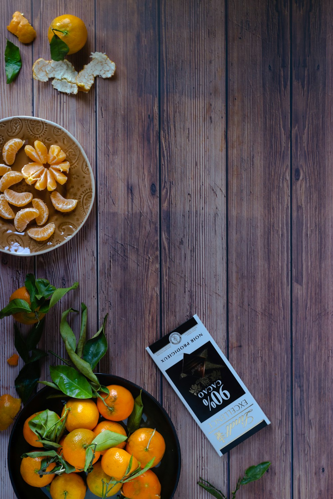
What's the biggest dimension of the chocolate bar package? Roughly is fine. Say it as you would aloud.

Nineteen centimetres

Work out how far the chocolate bar package is from the camera's viewpoint. Roughly is fine. Say it as you would aloud.

Seventy-four centimetres

To grasp the small orange fruit near (146, 445), what opening width is needed? Roughly is fine. Say it as you would aloud.

Five centimetres

How far apart, point to point, are the small orange fruit near (146, 445) and the tangerine segment arranged in flower near (41, 170)? Roughly is fine. Say it as you would aloud.

Thirty-nine centimetres

the depth at the small orange fruit near (146, 445)? Roughly is fine. Say it as you would aloud.

Sixty-five centimetres

What's the depth to the tangerine segment arranged in flower near (41, 170)? Roughly is fine. Say it as you would aloud.

Seventy centimetres

